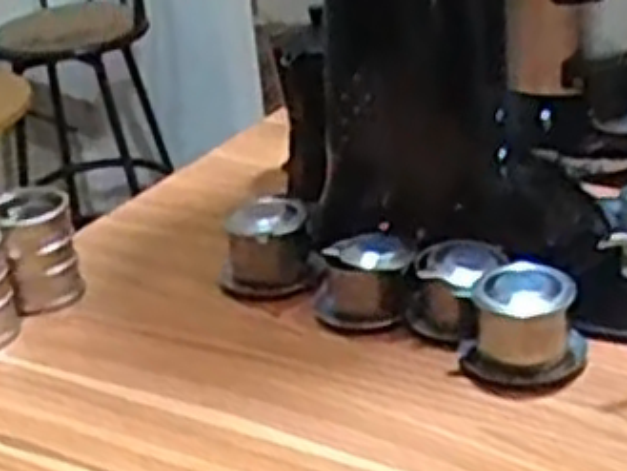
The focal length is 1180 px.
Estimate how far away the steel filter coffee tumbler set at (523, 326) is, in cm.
87.1
